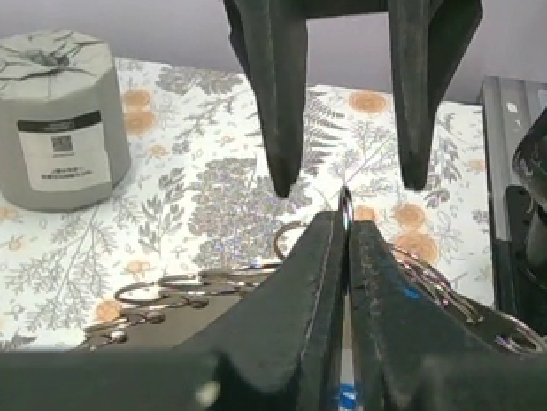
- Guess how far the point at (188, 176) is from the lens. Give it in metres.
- 0.635 m
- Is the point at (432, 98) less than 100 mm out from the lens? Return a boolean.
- false
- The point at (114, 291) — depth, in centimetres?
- 53.6 cm
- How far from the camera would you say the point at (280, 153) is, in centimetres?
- 15.0 cm
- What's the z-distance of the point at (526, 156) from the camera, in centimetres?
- 47.9 cm
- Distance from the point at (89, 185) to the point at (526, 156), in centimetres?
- 34.7 cm
